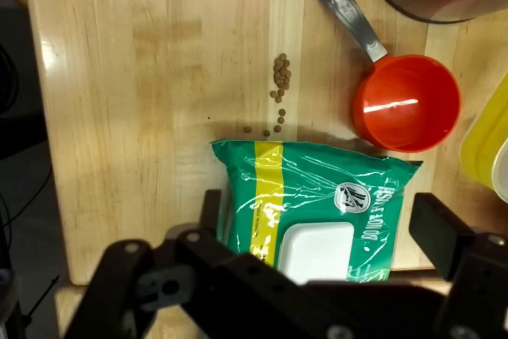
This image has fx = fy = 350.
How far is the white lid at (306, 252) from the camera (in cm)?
30.1
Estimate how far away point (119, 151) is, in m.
0.290
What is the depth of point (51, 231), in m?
1.277
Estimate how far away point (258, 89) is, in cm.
28.7
